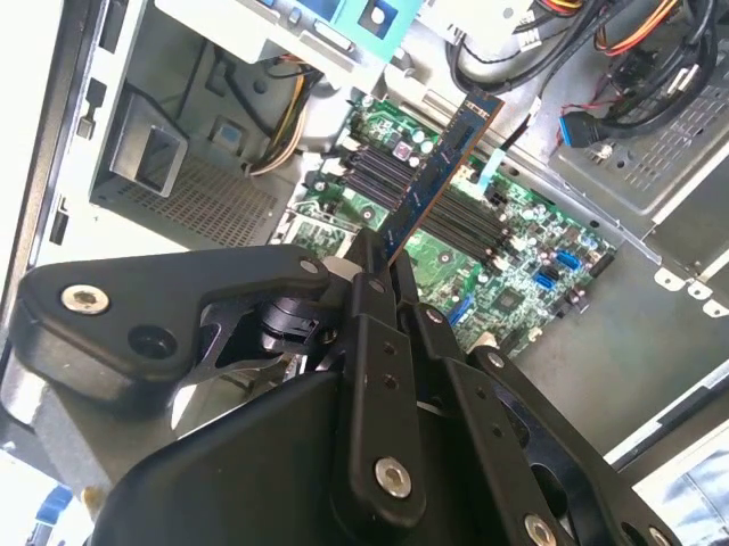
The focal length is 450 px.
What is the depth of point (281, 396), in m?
0.077
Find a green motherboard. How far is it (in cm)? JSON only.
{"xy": [535, 274], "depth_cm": 37.7}
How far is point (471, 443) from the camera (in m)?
0.077
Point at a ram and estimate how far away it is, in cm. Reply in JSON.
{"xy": [439, 175], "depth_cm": 14.1}
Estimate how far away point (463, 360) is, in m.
0.112
